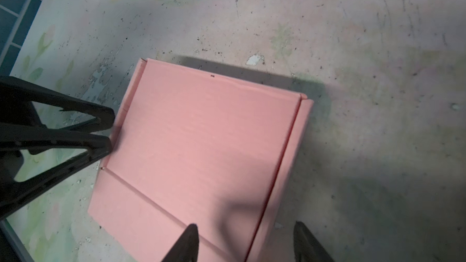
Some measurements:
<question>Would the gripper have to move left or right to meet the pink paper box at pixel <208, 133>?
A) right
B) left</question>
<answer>B) left</answer>
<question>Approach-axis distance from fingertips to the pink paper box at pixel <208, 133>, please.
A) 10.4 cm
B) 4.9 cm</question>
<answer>B) 4.9 cm</answer>
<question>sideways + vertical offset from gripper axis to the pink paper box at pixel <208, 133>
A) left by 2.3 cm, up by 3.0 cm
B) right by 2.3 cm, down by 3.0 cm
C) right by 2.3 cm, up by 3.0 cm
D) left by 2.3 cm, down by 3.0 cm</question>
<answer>A) left by 2.3 cm, up by 3.0 cm</answer>
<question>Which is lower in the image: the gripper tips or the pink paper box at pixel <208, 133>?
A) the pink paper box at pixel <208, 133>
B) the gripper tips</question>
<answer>B) the gripper tips</answer>
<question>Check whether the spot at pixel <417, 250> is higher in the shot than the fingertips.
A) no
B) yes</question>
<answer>A) no</answer>
